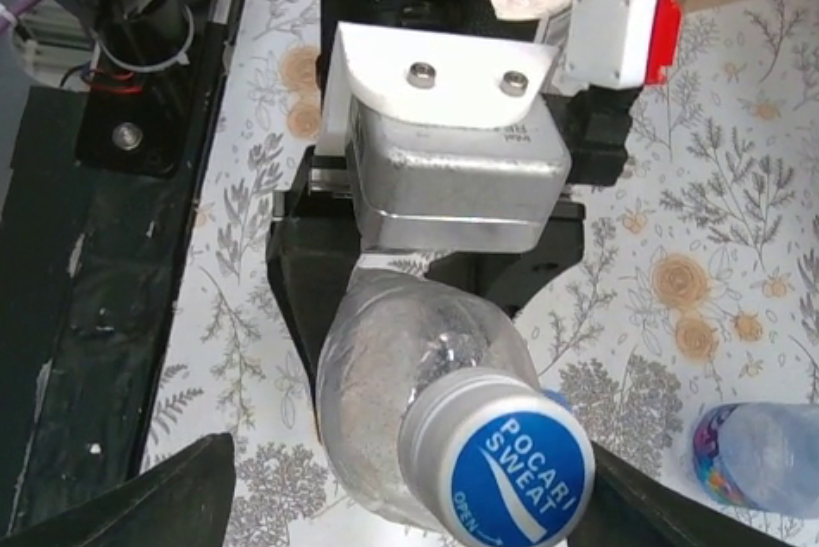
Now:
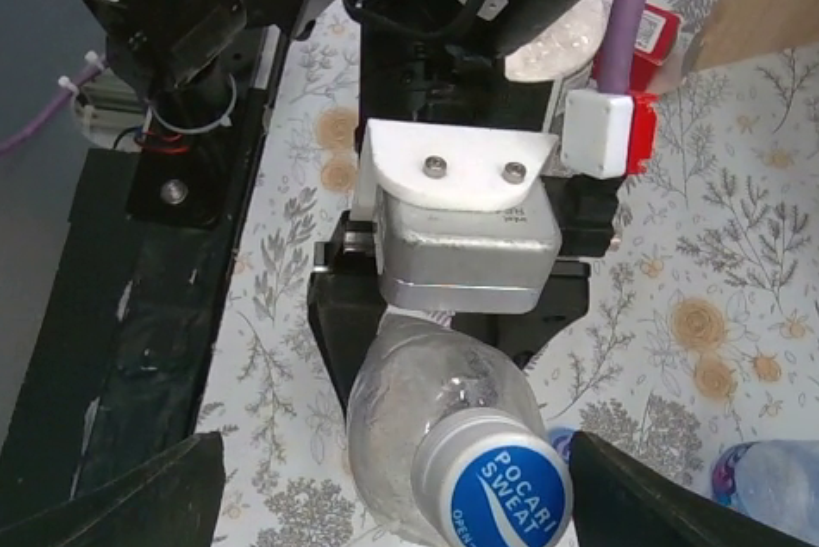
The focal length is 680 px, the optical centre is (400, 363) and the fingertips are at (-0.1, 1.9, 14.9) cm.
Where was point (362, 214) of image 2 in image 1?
[331, 147]
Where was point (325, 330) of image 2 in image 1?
[289, 284]
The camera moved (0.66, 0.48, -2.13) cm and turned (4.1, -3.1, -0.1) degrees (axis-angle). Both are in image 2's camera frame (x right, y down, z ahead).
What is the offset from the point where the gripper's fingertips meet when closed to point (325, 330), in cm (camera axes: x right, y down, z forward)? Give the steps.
Same point in image 1: (289, 284)
Lens distortion: small
Corrected for the turn = (289, 284) rotated by (-4.1, 3.1, 0.1) degrees = (327, 333)
Disparity in y = 333 − 330 = 3 px, too small to triangulate
Depth ≈ 22.9 cm
Right of the camera = (x − centre x) × depth ÷ focal length = (325 − 400) × 22.9 ÷ 680 = -2.5 cm
Down from the camera = (y − centre y) × depth ÷ focal length = (330 − 363) × 22.9 ÷ 680 = -1.1 cm
From the fingertips = (right, down, depth) − fingertips = (-2.5, -1.1, 22.9) − (-0.1, 1.9, 14.9) = (-2.4, -3.0, 8.0) cm
Is that point where the fingertips would close? no
